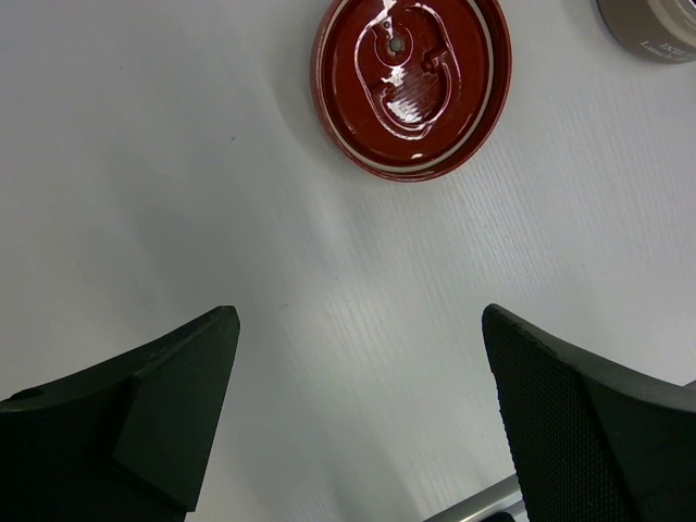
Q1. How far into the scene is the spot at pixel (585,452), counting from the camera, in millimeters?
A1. 81 mm

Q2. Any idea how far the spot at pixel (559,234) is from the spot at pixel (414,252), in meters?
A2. 0.105 m

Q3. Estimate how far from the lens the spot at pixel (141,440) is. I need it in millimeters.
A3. 87 mm

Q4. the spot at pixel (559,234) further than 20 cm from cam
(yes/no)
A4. Yes

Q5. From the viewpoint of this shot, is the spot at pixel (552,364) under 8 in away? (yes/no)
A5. Yes

